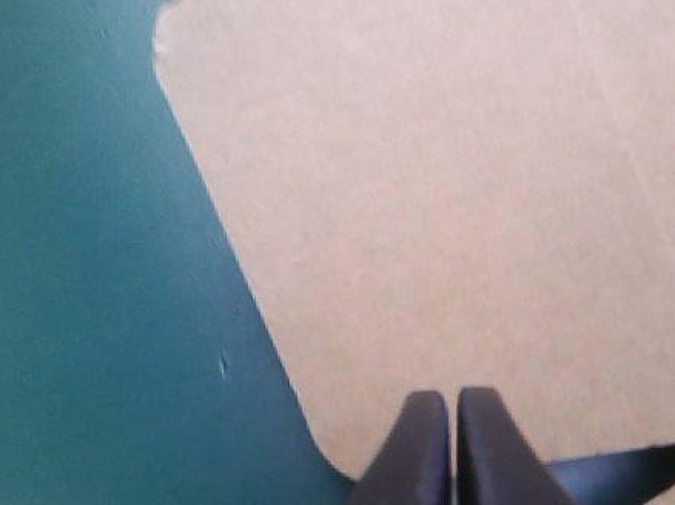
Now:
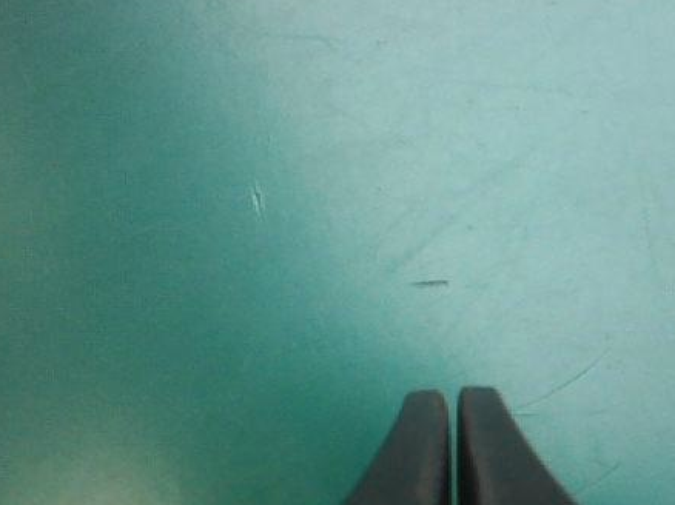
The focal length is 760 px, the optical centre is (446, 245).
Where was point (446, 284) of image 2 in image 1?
hidden
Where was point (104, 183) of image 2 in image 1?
[87, 352]
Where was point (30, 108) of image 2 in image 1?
[25, 284]
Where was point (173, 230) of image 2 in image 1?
[146, 394]
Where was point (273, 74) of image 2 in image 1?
[242, 256]
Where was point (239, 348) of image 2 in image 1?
[200, 503]
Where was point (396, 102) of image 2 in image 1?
[348, 281]
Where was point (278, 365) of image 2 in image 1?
out of view
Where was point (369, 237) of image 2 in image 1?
[320, 400]
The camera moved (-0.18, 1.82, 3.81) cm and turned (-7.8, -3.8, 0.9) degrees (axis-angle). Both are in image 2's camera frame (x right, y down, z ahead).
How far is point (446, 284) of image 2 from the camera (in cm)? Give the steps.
Same point in image 1: hidden, so can't triangulate
Depth ≈ 20.6 cm
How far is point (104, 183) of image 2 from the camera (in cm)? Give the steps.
Same point in image 1: (87, 352)
Lens distortion: small
Without the rotation = (87, 352) rotated by (7.8, 3.8, -0.9) degrees = (151, 251)
Shift in y = 251 - 183 = 68 px
Pixels from centre = 251 - 245 = 6 px
Depth = (focal length * move down - pixels from centre * move ahead) / shift = (760 * 1.82 - 6 * 3.81) / 68 = (1383.2 - 22.86) / 68 = 1360.34 / 68 = 20.0 cm
